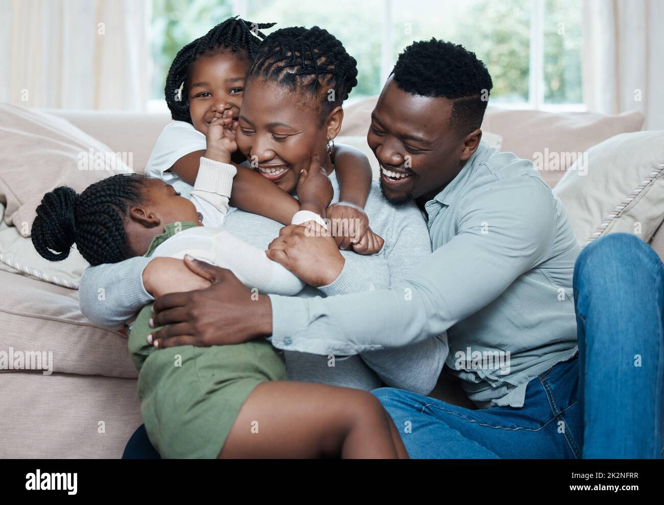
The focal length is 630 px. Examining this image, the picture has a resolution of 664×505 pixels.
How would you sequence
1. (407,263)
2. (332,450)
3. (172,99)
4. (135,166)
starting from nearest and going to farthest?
(332,450) < (407,263) < (172,99) < (135,166)

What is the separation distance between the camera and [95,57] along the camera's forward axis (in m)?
3.92

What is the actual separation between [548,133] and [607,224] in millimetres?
607

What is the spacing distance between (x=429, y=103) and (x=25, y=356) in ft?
3.43

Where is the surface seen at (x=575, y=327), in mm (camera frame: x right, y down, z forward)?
(518, 158, 1349)

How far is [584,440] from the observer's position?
1008 millimetres

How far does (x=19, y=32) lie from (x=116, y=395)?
3153mm

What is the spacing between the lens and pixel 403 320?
1054 millimetres

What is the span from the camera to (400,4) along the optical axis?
416 centimetres

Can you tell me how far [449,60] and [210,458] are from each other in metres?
0.92

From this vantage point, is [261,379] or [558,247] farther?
[558,247]

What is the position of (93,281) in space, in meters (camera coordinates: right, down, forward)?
(-0.43, 0.05, 1.14)

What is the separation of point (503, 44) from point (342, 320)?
3.70 meters

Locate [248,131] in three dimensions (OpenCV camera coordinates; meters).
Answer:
(-0.18, -0.26, 1.34)

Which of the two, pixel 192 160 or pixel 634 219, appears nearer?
pixel 192 160

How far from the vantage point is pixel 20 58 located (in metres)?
3.81

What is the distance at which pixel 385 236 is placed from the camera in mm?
1331

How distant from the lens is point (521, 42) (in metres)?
4.22

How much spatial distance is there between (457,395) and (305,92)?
77 centimetres

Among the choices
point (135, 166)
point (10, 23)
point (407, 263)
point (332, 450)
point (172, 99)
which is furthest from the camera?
point (10, 23)

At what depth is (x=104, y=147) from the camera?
2.13 metres

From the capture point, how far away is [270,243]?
3.81 ft
